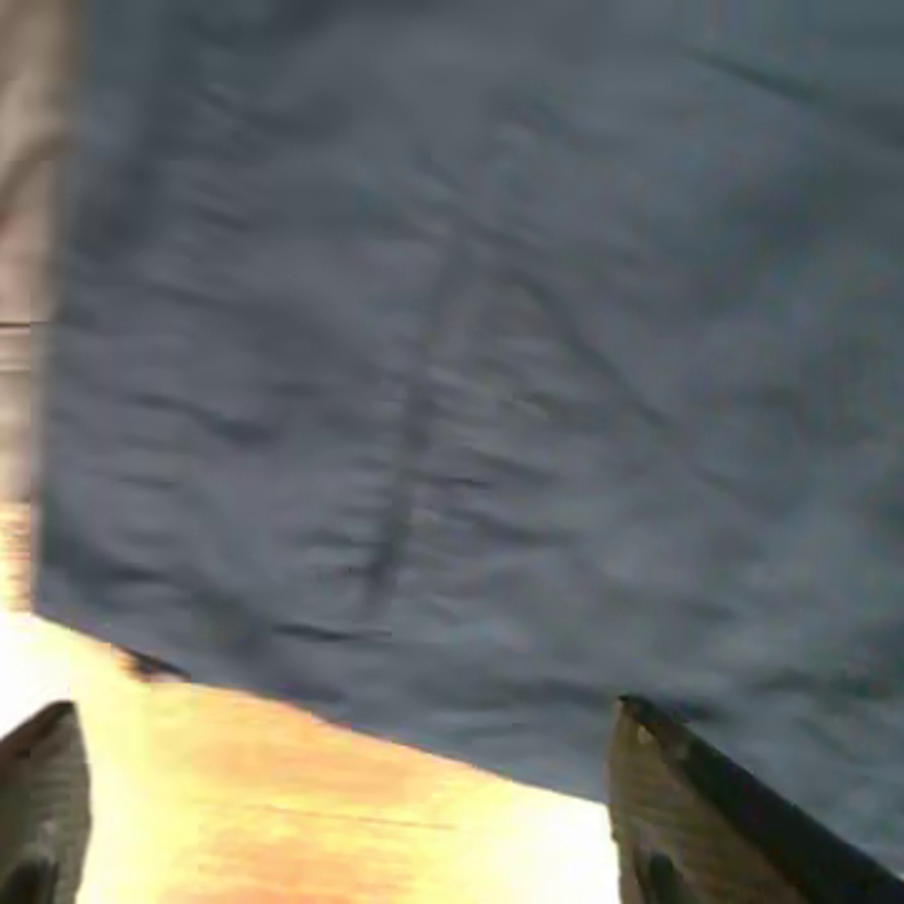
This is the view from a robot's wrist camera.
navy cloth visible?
yes
